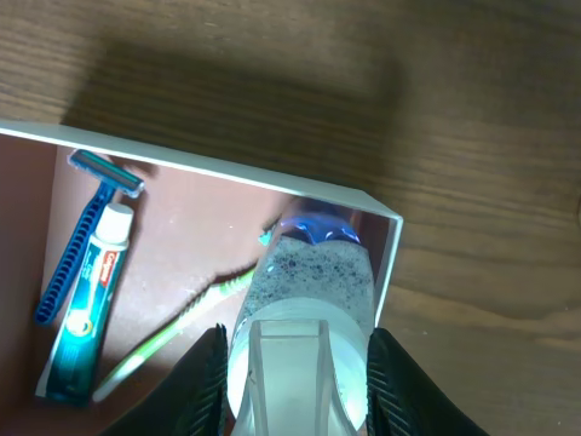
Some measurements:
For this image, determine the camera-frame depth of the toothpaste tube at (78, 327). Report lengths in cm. 23.2 cm
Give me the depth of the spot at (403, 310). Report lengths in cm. 25.3 cm
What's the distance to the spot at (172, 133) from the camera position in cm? 23.1 cm
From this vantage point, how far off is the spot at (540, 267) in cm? 24.8 cm
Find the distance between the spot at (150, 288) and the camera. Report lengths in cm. 24.6 cm
